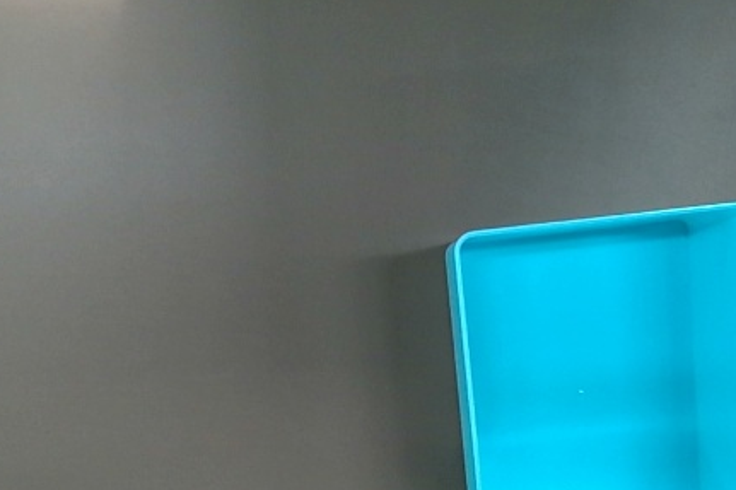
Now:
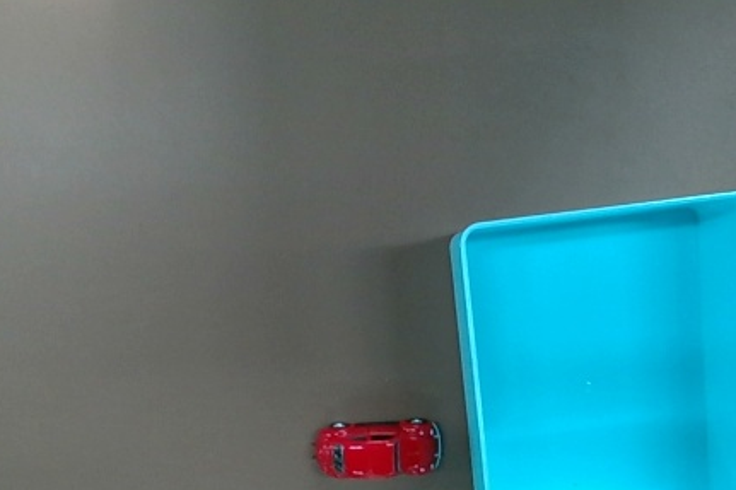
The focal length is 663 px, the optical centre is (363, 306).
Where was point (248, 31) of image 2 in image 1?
[249, 46]
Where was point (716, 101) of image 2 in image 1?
[706, 116]
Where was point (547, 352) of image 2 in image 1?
[541, 361]
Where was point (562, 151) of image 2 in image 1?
[556, 163]
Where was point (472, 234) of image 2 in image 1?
[465, 243]
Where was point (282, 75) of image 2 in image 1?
[282, 89]
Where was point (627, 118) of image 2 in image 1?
[619, 132]
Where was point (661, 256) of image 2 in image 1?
[653, 267]
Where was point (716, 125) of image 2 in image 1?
[706, 139]
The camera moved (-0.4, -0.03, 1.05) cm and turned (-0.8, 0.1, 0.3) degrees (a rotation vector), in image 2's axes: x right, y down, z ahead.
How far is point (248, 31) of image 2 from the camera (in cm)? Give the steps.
Match in image 1: (249, 46)
Lens distortion: small
Without the rotation = (249, 46) rotated by (0.8, -0.1, -0.3) degrees = (246, 36)
Disparity in y = 36 - 31 = 5 px, too small to triangulate
Depth by eye ≈ 53.6 cm
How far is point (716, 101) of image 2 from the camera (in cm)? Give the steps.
Match in image 1: (706, 116)
Lens distortion: small
Without the rotation = (706, 116) rotated by (0.8, -0.1, -0.3) degrees = (705, 104)
Disparity in x = 705 - 716 = -11 px
Pixels from centre = 705 - 363 = 342 px
Depth = (focal length * move right - pixels from centre * move ahead) / disparity = (663 * (-0.4) - 342 * 1.05) / (-11) = (-265.2 - 359.1) / (-11) = -624.3 / (-11) = 56.8 cm
